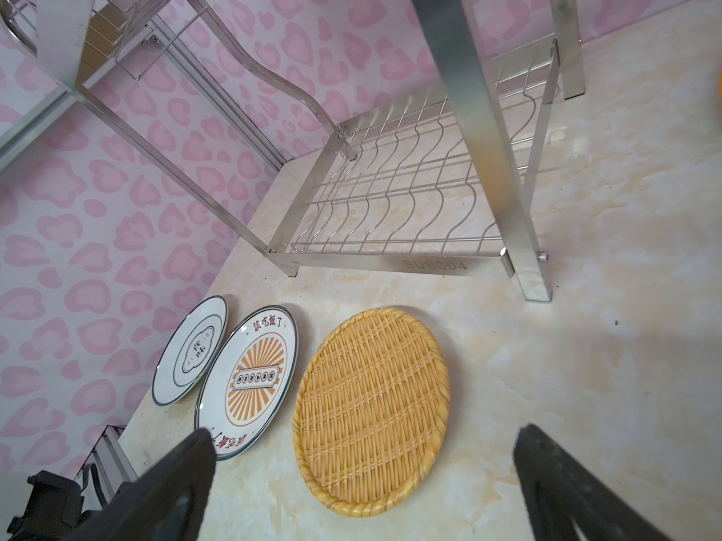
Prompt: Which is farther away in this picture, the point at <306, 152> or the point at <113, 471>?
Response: Comparing the point at <306, 152> with the point at <113, 471>, the object at greater depth is the point at <306, 152>.

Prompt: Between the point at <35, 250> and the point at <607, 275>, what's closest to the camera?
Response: Between the point at <35, 250> and the point at <607, 275>, the one closer to the camera is the point at <607, 275>.

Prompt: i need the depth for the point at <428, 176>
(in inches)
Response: The point at <428, 176> appears at a camera distance of 17.9 in.

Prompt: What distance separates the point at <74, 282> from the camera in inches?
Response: Measured from the camera, the point at <74, 282> is 24.0 in away.

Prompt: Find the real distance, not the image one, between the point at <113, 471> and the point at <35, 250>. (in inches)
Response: The direct distance between the point at <113, 471> and the point at <35, 250> works out to 16.0 in.

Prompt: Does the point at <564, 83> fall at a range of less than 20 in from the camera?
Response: Yes.

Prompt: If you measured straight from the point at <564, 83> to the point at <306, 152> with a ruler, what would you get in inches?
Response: As the crow flies, the point at <564, 83> to the point at <306, 152> is 25.3 in.

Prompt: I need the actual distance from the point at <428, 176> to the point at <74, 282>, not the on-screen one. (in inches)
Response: The segment joining the point at <428, 176> and the point at <74, 282> has a length of 28.0 in.

